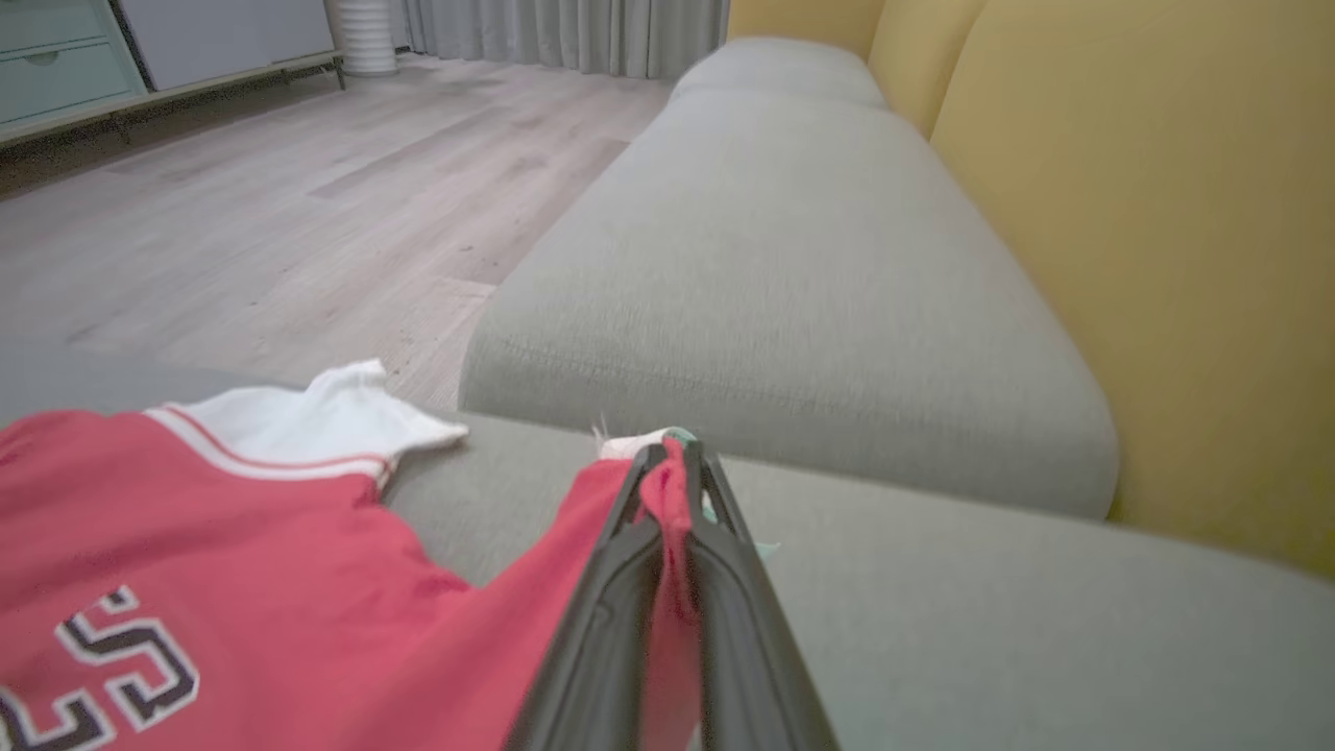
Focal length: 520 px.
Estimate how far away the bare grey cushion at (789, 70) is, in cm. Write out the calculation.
True span ≈ 53.8 cm
Opposite edges: (693, 66), (870, 75)
Span in pixels = √((870 − 693)² + (75 − 66)²) = 177 px
Distance from the camera = focal length × true span / span in pixels = 520 × 53.8 / 177 = 158.1 cm
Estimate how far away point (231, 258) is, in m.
1.12
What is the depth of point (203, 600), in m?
0.19
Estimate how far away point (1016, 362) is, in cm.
43.3
